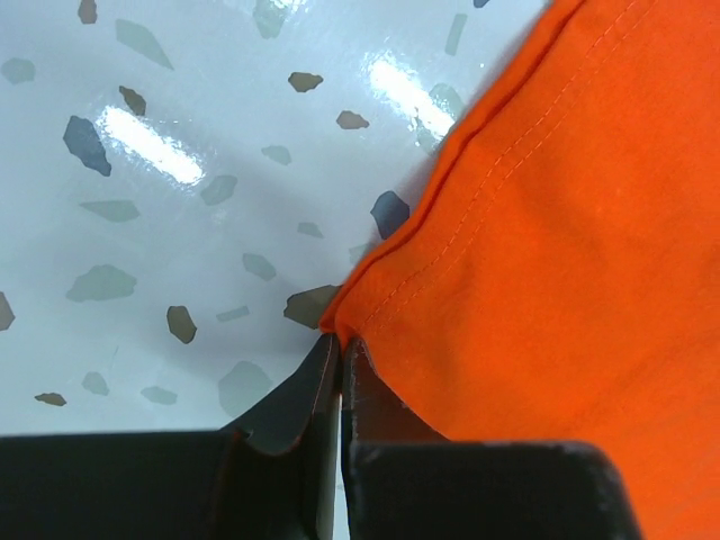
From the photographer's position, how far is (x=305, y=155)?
0.126 m

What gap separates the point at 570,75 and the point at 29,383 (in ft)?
0.630

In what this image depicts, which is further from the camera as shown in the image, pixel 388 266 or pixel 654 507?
pixel 654 507

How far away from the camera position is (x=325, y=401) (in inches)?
3.66

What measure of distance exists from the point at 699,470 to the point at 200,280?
23.6cm

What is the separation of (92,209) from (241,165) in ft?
0.143

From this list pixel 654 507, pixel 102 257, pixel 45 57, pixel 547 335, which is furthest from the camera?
pixel 654 507

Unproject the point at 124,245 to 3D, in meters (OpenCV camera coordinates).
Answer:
(-0.071, -0.008, 0.128)

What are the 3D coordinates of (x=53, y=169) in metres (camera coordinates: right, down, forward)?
(-0.085, -0.028, 0.117)

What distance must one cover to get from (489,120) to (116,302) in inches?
4.95

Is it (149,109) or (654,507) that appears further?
(654,507)

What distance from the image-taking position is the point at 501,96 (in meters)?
0.126

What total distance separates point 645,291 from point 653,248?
1.7cm

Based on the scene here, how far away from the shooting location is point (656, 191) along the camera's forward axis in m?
0.145

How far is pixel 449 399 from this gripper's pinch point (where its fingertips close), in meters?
0.048

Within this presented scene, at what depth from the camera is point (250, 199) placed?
128 millimetres

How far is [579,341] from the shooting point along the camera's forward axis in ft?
0.536

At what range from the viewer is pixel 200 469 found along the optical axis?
3.3 centimetres

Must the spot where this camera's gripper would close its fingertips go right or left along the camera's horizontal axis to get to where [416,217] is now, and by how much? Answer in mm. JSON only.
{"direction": "right", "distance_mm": 23}

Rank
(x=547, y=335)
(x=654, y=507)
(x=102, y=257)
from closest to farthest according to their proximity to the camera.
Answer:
1. (x=102, y=257)
2. (x=547, y=335)
3. (x=654, y=507)

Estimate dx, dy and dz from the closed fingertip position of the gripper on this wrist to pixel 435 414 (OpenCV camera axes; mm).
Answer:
(34, 29, 17)

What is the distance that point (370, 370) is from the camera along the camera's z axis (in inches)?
4.30

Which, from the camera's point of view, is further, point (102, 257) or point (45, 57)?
point (102, 257)

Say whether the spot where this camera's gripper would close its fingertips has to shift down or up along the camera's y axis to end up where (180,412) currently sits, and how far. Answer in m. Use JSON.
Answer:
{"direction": "down", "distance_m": 0.024}

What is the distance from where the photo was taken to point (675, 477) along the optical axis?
202 mm

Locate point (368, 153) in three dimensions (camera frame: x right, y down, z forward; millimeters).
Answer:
(0, -35, 128)

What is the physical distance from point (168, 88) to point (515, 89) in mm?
96
